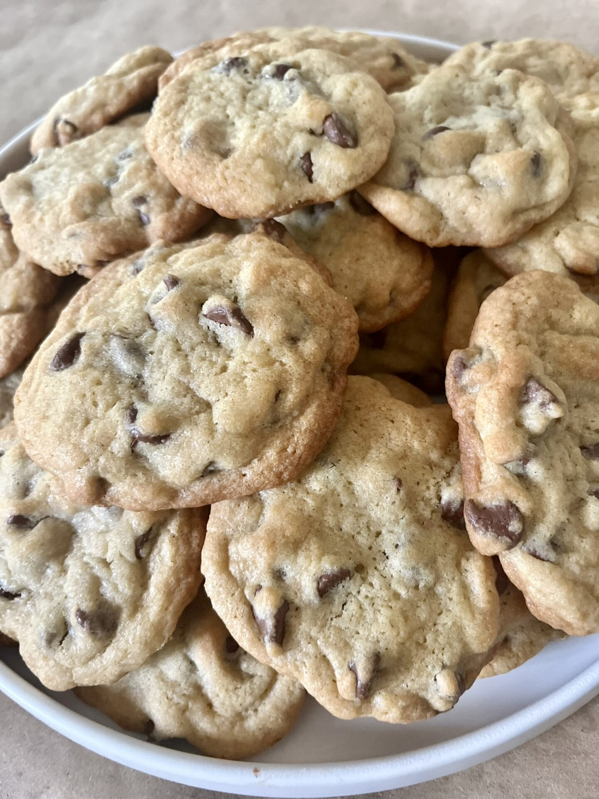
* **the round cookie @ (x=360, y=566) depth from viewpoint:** 17 centimetres
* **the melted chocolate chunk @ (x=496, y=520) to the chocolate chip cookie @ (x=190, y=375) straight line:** 7 centimetres
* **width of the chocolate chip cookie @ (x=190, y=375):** 8 centimetres
